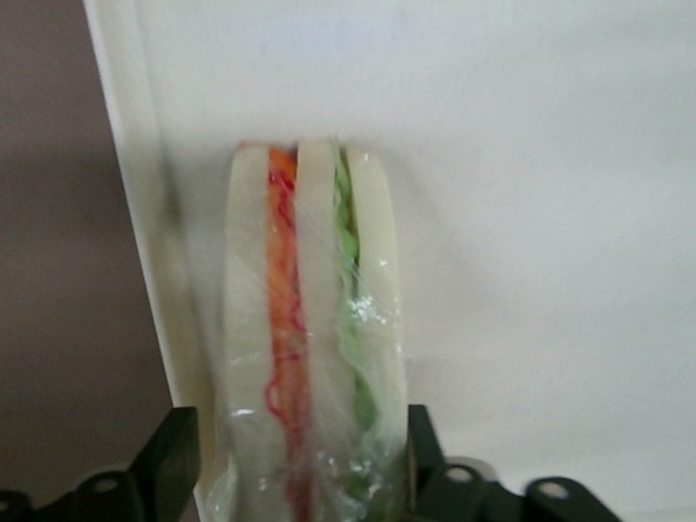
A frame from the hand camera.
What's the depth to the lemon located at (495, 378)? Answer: No lemon in view, so I can't say.
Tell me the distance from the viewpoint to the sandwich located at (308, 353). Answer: Estimated at 0.142 m.
